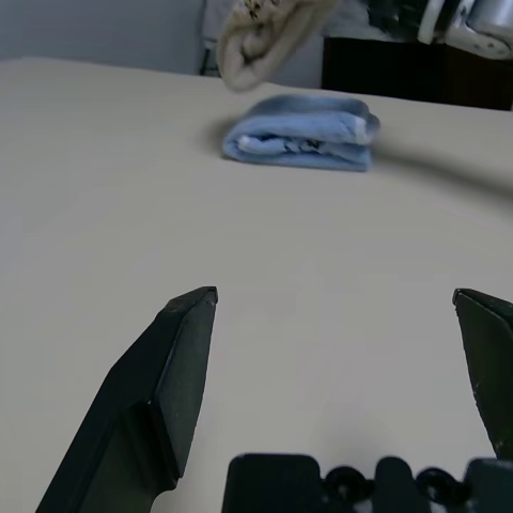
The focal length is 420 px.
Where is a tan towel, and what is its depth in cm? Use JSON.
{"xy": [264, 31], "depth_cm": 39.6}
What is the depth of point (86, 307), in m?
0.27
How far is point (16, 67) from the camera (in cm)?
86.7
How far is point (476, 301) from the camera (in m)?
0.11
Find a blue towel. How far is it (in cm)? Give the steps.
Pixel: (299, 130)
Opposite edges: (235, 126), (373, 135)
Span in the image = √((373 - 235)² + (135 - 126)²) = 138 px
Physical span ≈ 14.8 cm
Distance = focal length × physical span / span in the image = 420 × 14.8 / 138 = 45.0 cm
